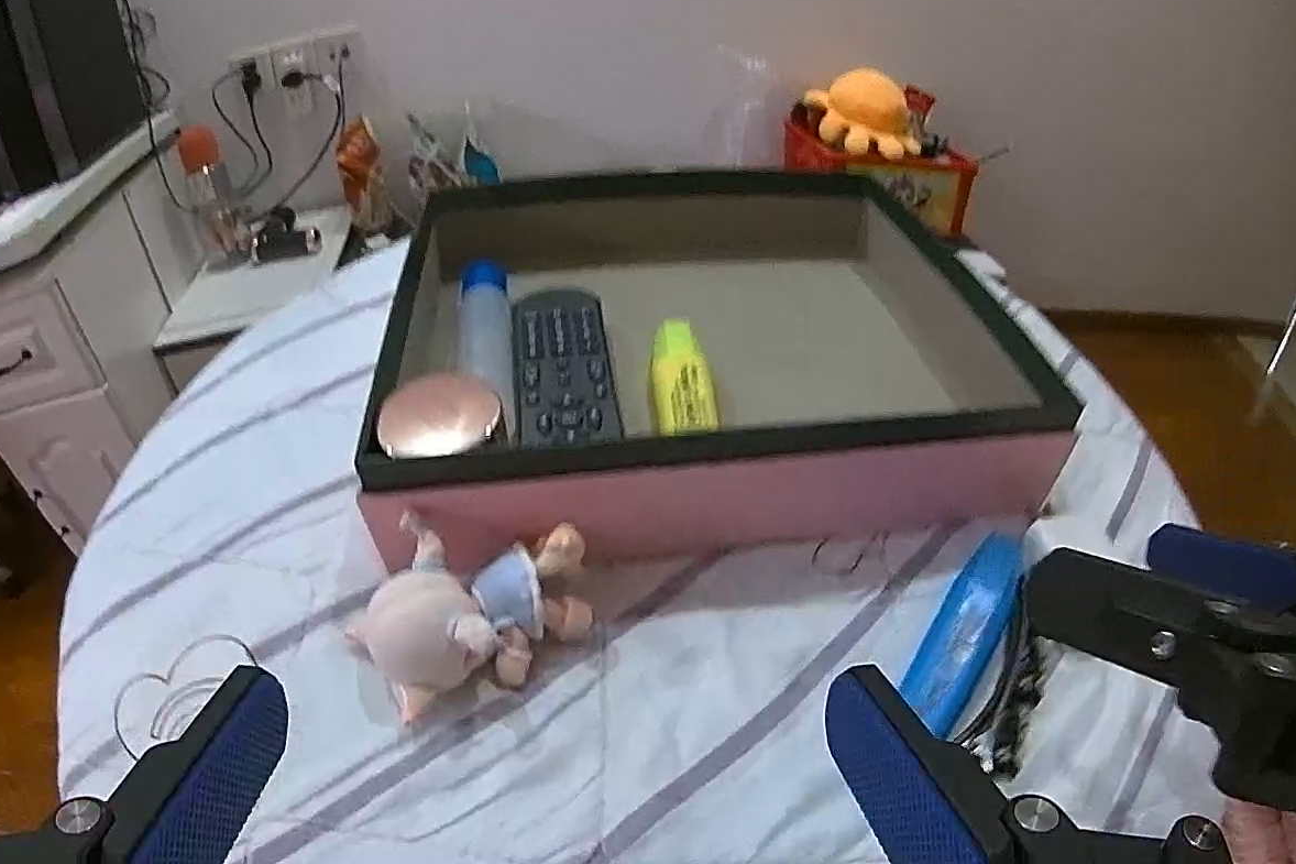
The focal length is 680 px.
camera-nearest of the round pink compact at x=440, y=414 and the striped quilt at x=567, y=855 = striped quilt
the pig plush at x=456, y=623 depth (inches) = 8
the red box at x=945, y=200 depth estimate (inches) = 40
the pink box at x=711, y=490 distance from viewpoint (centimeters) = 22
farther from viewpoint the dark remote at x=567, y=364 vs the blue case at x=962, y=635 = dark remote
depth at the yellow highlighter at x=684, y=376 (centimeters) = 29
